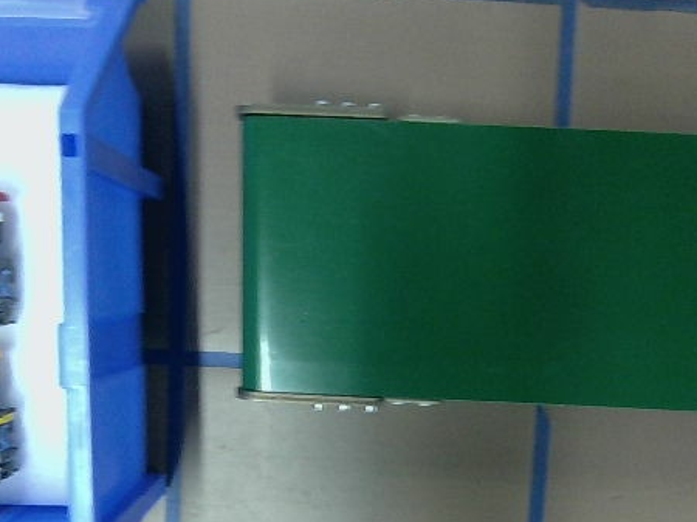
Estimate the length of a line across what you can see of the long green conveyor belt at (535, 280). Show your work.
Physical size ~ 14.8 cm
Endpoints: (531, 401), (542, 129)
Size in the image = sqrt((542 - 531)**2 + (401 - 129)**2) = 272 px
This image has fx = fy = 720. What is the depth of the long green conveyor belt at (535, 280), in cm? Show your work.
Distance = focal length * physical size / size in the image = 720 * 14.8 / 272 = 39.2 cm
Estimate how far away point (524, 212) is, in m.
0.392
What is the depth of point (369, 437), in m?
0.472
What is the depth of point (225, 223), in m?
0.459
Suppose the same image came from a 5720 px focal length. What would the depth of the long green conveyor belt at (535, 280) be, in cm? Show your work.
Distance = focal length * physical size / size in the image = 5720 * 14.8 / 272 = 311.2 cm
